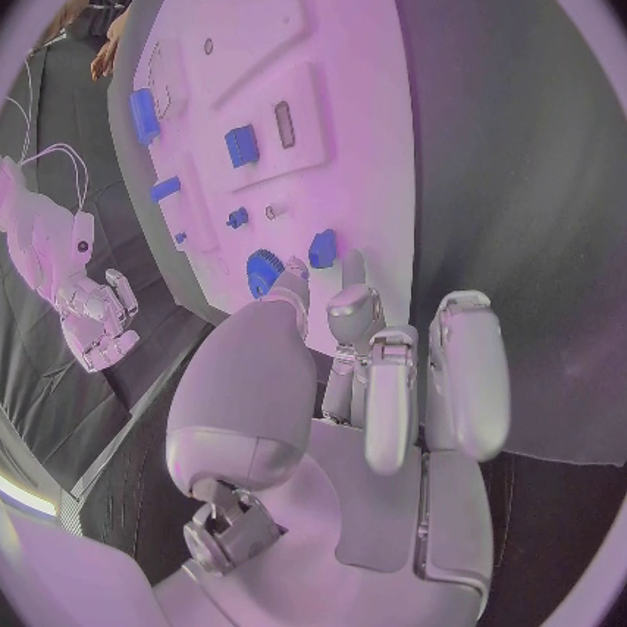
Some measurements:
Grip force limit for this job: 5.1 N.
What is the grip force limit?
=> 5.1 N
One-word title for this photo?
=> Robotics
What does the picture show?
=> A robot hand reaches over a pale board holding several blue parts, with another robot hand off to the left.
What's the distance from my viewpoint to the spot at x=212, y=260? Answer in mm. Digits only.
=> 286
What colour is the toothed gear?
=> Blue
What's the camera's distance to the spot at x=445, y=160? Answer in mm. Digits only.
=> 81
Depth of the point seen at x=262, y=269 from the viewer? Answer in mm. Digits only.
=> 199
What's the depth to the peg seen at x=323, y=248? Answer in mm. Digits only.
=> 134
